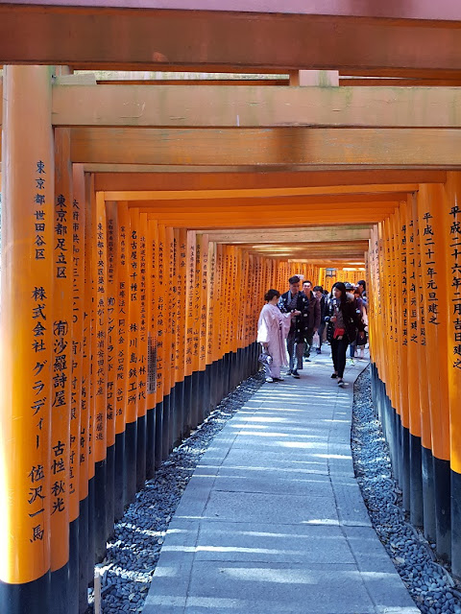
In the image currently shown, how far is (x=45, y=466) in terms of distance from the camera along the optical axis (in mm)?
2660

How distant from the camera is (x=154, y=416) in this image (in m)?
5.83

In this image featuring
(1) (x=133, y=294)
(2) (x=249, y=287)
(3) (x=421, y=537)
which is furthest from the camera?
(2) (x=249, y=287)

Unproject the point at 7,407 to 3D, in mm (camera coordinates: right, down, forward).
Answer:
(-975, 438, 2562)

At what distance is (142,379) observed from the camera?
5.34 m

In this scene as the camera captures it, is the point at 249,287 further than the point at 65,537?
Yes

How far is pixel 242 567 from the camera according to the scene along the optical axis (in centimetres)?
378

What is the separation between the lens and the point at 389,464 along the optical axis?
632cm

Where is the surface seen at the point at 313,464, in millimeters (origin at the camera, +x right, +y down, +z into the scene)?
(862, 1640, 6094)

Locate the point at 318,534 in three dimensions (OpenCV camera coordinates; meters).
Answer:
(0.65, 1.68, 4.31)

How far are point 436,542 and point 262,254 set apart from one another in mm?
9312

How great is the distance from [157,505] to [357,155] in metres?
3.43

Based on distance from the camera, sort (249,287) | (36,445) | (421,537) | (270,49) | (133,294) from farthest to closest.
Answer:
(249,287) → (133,294) → (421,537) → (36,445) → (270,49)

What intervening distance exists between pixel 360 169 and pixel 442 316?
114 centimetres

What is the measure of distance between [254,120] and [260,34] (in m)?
0.86

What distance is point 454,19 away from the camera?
165 cm

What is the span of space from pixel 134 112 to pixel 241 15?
112cm

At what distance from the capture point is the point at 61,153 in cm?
289

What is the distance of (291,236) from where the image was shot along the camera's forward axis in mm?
8414

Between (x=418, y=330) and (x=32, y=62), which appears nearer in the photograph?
(x=32, y=62)

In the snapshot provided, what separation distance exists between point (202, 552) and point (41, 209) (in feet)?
8.51

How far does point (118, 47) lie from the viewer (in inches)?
74.7

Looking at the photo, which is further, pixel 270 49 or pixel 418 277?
pixel 418 277
